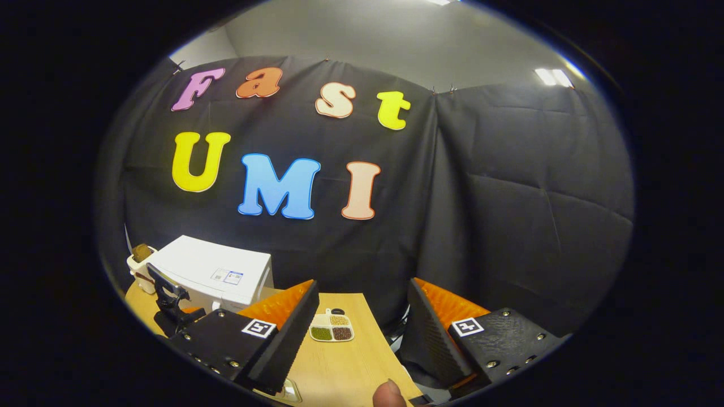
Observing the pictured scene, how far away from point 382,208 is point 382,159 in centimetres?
26.2

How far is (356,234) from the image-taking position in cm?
81.3

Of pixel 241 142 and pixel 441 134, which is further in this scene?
pixel 441 134

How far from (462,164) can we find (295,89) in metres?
0.856

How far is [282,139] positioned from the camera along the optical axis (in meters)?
0.650

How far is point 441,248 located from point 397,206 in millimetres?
307

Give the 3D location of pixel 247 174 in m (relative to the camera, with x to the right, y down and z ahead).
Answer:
(-0.470, -0.153, 0.622)

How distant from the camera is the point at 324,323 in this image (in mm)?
522

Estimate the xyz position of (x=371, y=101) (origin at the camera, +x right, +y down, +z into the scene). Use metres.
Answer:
(0.039, -0.596, 0.757)

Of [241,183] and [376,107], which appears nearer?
[241,183]

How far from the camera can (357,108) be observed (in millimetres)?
738

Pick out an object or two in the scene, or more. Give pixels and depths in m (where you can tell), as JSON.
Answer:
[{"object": "divided tray", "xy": [332, 328], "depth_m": 0.501}, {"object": "microwave oven", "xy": [211, 274]}]

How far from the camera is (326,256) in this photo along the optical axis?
0.778 meters

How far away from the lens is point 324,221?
75.9 centimetres

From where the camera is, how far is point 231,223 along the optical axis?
622 mm

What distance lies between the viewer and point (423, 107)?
2.816 ft

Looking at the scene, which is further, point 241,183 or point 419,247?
point 419,247

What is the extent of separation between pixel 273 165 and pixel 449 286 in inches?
36.99
